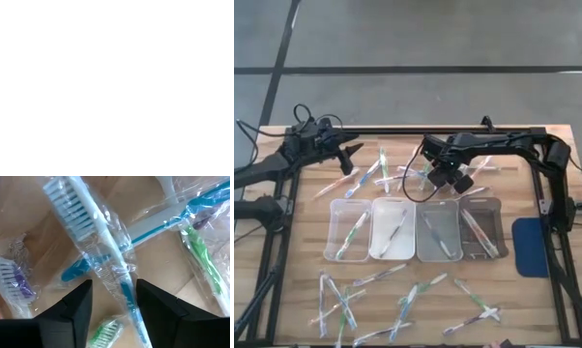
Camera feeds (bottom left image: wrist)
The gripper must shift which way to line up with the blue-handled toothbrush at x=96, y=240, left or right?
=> left
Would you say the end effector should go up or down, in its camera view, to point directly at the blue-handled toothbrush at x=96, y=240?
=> up
